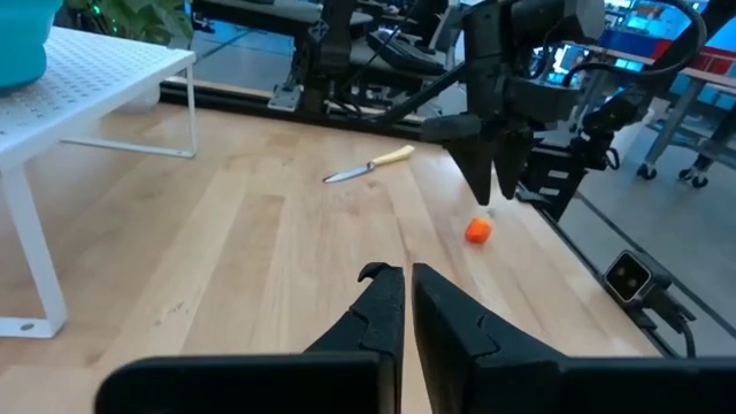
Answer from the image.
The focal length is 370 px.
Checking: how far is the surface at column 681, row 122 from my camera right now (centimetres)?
358.1 centimetres
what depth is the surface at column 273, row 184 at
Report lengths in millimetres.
486 millimetres
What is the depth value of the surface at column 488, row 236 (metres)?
0.457 metres
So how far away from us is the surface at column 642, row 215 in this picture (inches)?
112.8 inches
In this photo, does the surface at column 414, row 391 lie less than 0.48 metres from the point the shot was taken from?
yep
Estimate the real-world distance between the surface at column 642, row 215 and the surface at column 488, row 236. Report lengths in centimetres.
310.9 centimetres
